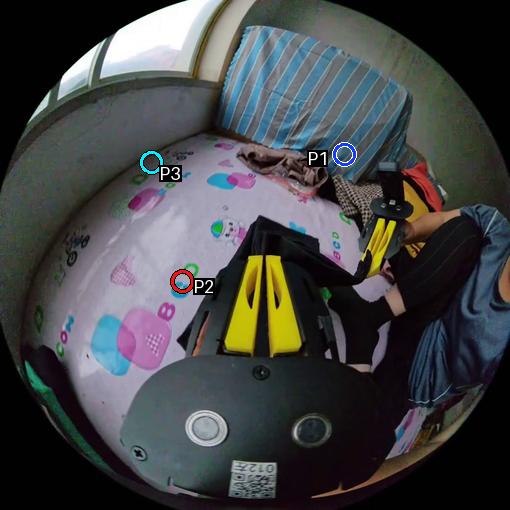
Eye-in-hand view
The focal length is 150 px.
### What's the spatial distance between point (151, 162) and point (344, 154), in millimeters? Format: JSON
{"result_mm": 1172}

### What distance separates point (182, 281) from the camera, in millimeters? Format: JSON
{"result_mm": 338}

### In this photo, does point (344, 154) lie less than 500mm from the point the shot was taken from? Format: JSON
{"result": false}

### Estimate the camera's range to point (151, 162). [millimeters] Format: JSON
{"result_mm": 554}

